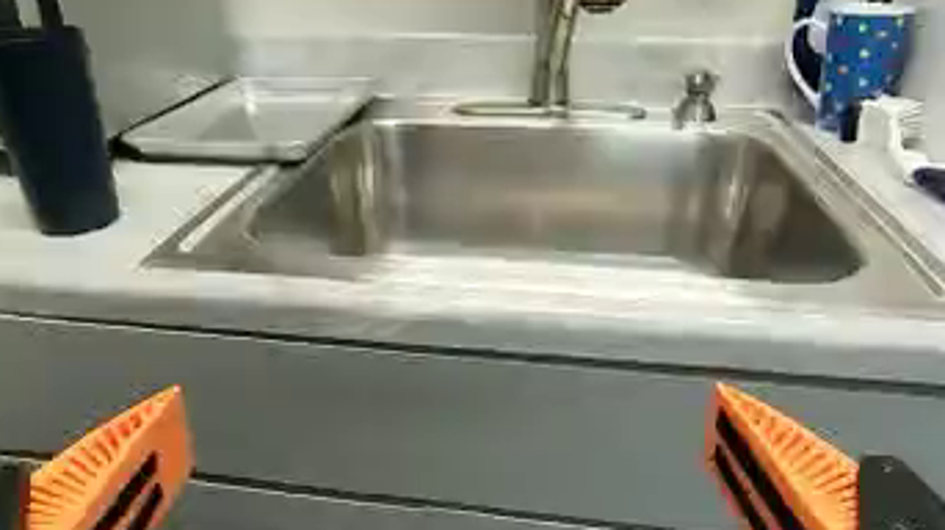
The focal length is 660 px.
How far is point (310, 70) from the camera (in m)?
1.01
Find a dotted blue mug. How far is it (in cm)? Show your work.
Position in the image: (863, 42)
Endpoints: (831, 4), (878, 92)
Size in the image = sqrt((878 - 831)**2 + (92 - 4)**2) = 100 px
Physical size ~ 11.7 cm
Distance = focal length * physical size / size in the image = 660 * 11.7 / 100 = 77.2 cm
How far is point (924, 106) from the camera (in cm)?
73.0
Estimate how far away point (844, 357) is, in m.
0.44
